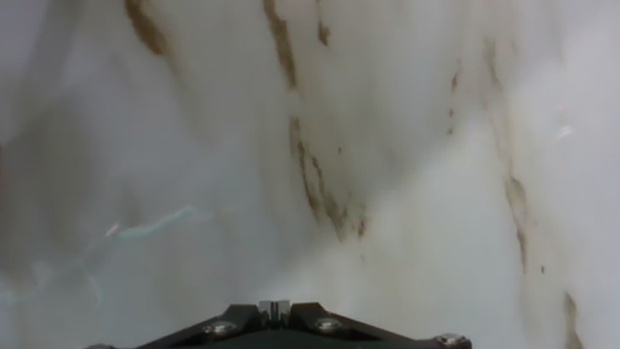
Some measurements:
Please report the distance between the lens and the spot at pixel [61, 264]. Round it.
Somewhere near 11 inches.

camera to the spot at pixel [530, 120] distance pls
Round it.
Depth: 12 inches.

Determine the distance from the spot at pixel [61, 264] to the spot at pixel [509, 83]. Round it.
It comes to 10 inches.

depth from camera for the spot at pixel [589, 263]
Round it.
The camera is 12 inches from the spot at pixel [589, 263].

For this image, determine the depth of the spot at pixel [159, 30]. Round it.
The spot at pixel [159, 30] sits about 12 inches away.

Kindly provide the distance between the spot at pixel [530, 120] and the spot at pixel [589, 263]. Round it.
Straight line: 3 inches.

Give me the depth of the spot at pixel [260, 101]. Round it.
Its depth is about 12 inches.

